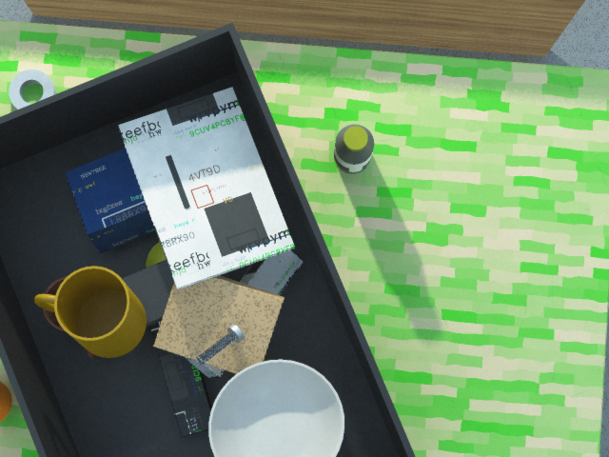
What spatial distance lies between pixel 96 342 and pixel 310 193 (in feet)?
1.308

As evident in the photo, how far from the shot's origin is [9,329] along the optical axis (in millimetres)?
1716

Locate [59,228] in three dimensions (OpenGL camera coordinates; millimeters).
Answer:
(-325, -1, -1875)

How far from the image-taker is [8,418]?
6.068ft

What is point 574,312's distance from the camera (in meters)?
1.866

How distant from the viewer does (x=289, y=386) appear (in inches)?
67.99

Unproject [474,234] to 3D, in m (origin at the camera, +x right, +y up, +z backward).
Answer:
(0.226, -0.008, -1.878)

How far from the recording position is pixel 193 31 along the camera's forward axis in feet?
8.785

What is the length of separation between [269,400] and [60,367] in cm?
30.5

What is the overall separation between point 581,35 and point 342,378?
1.105 metres

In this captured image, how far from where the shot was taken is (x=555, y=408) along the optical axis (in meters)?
1.851

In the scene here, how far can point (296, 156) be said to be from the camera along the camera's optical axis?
1890 millimetres

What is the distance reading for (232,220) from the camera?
1724mm

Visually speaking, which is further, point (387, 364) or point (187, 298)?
point (387, 364)

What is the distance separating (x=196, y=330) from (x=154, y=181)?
0.190 metres

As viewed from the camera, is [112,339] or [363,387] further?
[363,387]
